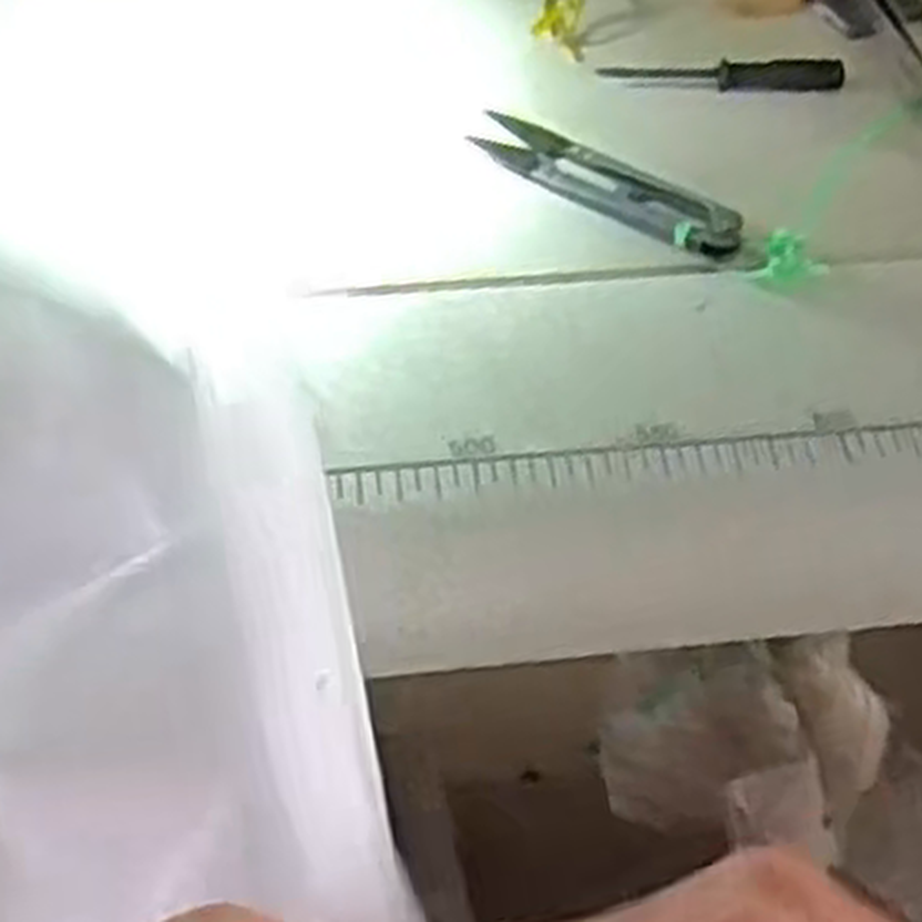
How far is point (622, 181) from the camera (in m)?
0.444
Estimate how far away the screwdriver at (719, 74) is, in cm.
48.4
